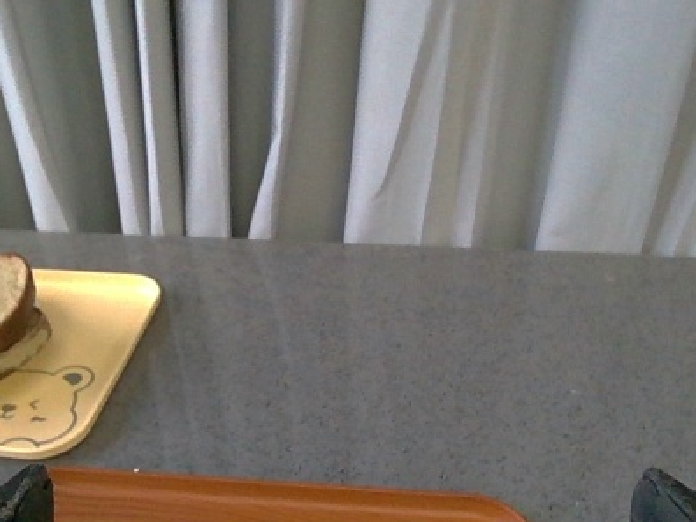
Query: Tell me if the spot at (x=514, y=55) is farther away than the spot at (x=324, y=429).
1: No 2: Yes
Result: 2
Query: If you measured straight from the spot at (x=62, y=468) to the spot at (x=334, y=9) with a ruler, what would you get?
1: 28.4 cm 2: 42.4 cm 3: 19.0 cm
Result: 2
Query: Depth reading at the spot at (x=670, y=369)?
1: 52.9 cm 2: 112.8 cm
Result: 1
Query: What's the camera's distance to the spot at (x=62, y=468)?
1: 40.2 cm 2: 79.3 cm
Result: 1
